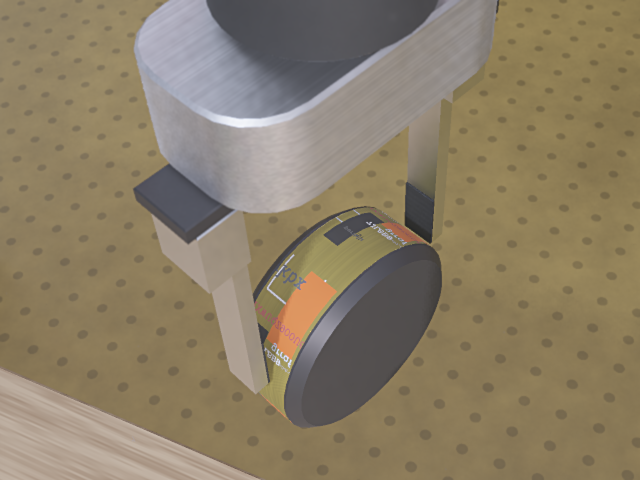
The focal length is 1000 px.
point column 14, row 74–the can @ column 343, row 313 distance (m): 1.6
farthest of point column 553, row 21 and point column 331, row 317: point column 553, row 21
the can @ column 343, row 313 depth from viewpoint (m): 0.3
